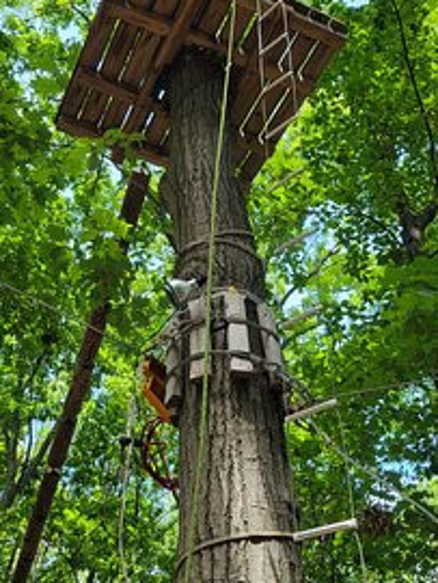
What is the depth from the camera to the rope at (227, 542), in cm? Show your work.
Edges: (178, 560), (293, 532)
Physical span across the view ~ 31.5 cm
Span in pixels = sqrt((293 - 178)**2 + (560 - 532)**2) = 118 px
Focal length ~ 740 px
Depth = focal length * physical span / span in pixels = 740 * 31.5 / 118 = 197.5 cm
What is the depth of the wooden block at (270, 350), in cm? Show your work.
Edges: (264, 302), (277, 386)
Physical span across the view ~ 28.7 cm
Span in pixels = sqrt((277 - 264)**2 + (386 - 302)**2) = 85 px
Depth = focal length * physical span / span in pixels = 740 * 28.7 / 85 = 249.9 cm
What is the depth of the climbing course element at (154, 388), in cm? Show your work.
Edges: (152, 355), (159, 418)
Physical span across the view ~ 23.5 cm
Span in pixels = sqrt((159 - 152)**2 + (418 - 355)**2) = 63 px
Depth = focal length * physical span / span in pixels = 740 * 23.5 / 63 = 276.0 cm
